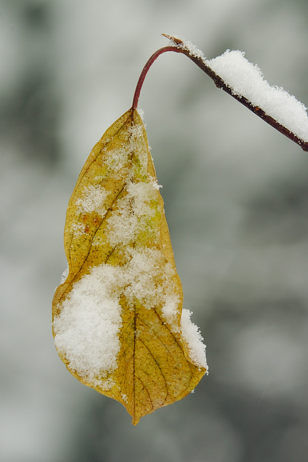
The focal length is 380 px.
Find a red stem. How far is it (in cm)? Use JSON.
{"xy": [146, 69], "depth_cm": 7.9}
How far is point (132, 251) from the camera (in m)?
0.085
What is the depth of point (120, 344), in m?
0.085
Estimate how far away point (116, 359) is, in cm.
8.5
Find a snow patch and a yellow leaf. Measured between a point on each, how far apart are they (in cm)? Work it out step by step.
Snow patch: pixel (193, 339), depth ≈ 9.0 cm
Yellow leaf: pixel (124, 280), depth ≈ 8.5 cm
Offset across the image ≈ 2.2 cm
Depth offset = 9.0 − 8.5 = 0.5 cm
Distance = √(offset across the image² + depth offset²) = √(2.2² + 0.5²) = 2.3 cm
